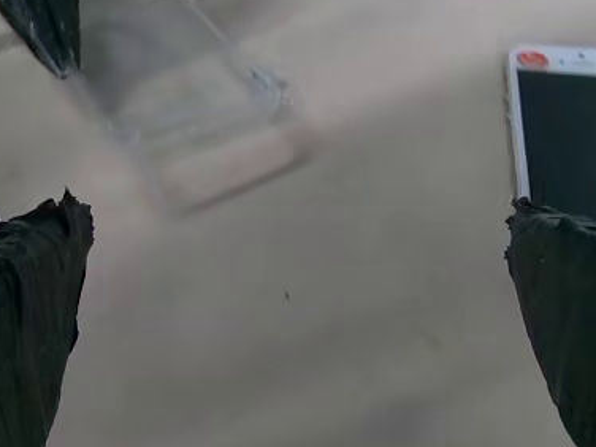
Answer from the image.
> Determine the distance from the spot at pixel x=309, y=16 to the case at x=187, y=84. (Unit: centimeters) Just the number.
6.6
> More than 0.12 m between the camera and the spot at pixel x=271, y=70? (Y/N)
Y
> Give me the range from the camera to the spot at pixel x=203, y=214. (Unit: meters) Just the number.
0.210
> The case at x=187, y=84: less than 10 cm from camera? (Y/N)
N
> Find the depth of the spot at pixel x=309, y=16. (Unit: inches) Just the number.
10.7
